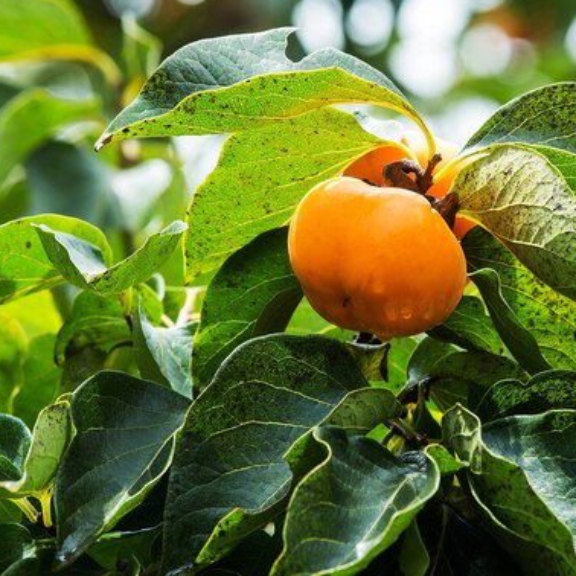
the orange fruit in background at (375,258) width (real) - 6.8 centimetres.
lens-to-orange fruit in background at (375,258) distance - 73.5 centimetres.
